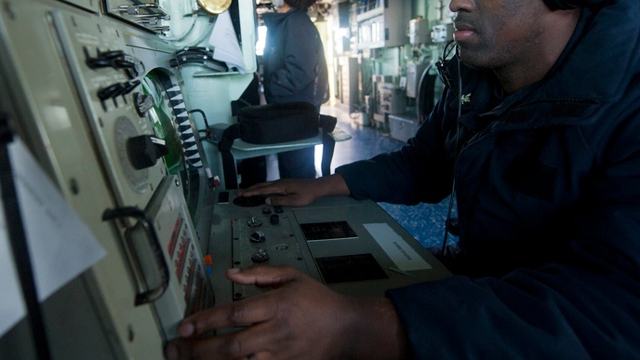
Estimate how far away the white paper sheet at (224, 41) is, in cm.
170.4
